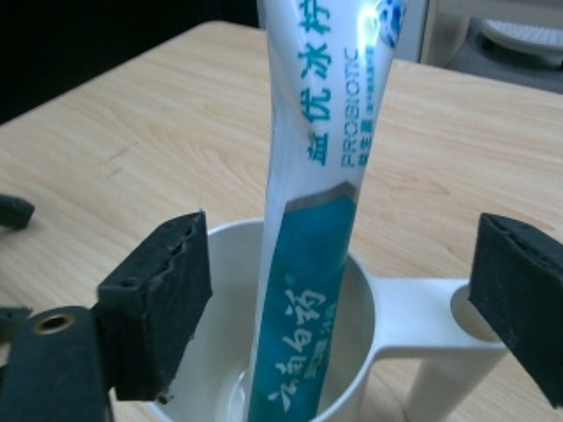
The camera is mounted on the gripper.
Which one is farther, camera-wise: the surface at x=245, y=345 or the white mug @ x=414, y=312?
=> the surface at x=245, y=345
